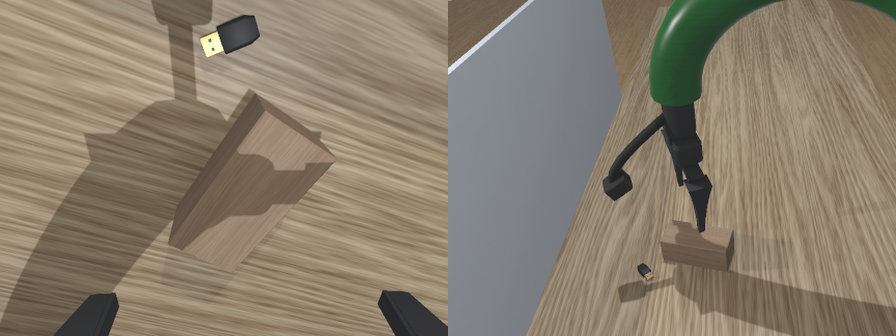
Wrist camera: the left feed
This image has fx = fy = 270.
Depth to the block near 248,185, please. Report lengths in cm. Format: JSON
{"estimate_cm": 16.7}
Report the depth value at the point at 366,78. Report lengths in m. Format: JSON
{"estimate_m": 0.185}
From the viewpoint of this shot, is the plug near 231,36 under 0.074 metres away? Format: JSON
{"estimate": false}
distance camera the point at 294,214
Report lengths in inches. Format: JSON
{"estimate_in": 9.4}
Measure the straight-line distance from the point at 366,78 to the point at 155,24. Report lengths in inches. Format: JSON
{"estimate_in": 5.7}
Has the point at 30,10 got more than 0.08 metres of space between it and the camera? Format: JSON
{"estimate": true}
